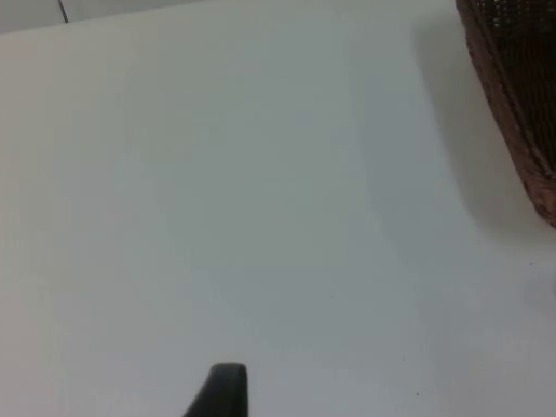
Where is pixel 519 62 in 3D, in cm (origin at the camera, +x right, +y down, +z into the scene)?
(22.3, -13.5, 62.3)

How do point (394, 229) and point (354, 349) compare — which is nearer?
point (354, 349)

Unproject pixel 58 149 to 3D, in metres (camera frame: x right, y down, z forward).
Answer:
(-0.196, -0.053, 0.594)

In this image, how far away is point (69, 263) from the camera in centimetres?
50.7

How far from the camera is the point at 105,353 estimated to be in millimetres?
452

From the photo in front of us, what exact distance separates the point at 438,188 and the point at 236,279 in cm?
18.2

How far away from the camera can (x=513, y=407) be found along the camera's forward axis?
41.3 cm

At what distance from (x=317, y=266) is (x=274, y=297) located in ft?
0.139

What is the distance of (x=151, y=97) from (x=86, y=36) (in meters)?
0.136

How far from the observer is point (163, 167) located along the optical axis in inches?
22.50

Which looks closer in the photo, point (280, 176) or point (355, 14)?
point (280, 176)

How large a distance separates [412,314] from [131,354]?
0.196 metres

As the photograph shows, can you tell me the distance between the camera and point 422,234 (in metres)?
0.509

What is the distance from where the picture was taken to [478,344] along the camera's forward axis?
44.4 cm

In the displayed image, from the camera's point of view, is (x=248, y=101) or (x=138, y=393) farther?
(x=248, y=101)

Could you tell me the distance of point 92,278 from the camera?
496 millimetres

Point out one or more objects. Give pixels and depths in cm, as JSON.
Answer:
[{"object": "basket", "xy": [520, 117], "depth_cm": 49.2}]

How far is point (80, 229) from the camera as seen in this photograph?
529mm
